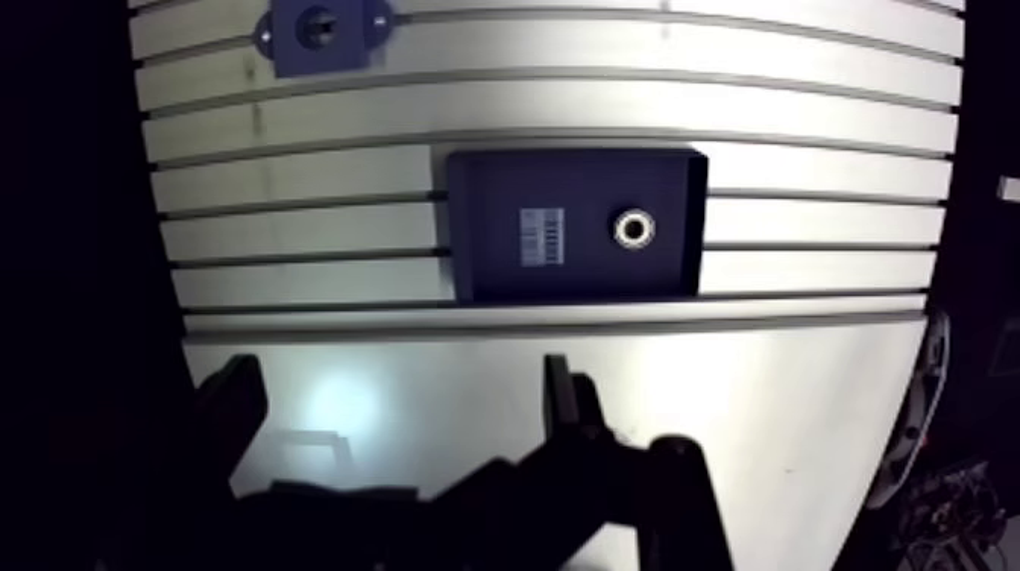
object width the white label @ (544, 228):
1.4 in
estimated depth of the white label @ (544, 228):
19.2 in
